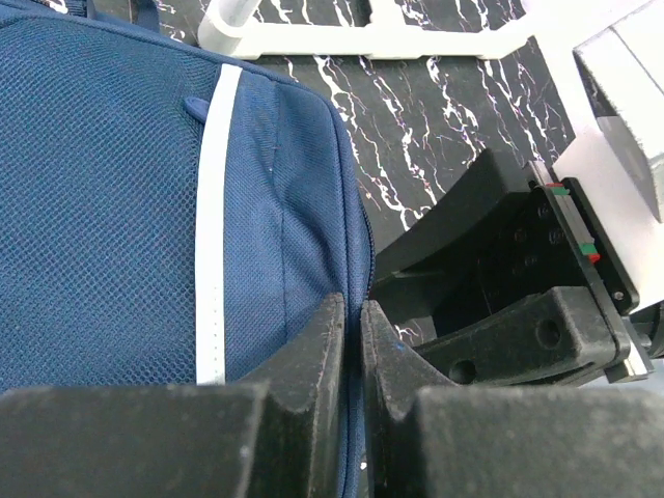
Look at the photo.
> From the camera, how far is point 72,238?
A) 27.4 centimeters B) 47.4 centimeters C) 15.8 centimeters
C)
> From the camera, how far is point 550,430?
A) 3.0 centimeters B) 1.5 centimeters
A)
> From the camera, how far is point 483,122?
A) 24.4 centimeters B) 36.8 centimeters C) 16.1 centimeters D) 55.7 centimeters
D)
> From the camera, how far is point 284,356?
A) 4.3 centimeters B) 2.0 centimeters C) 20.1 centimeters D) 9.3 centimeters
D)
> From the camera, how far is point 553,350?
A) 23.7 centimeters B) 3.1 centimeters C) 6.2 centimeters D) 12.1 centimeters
D)
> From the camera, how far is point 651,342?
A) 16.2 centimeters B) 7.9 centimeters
A)
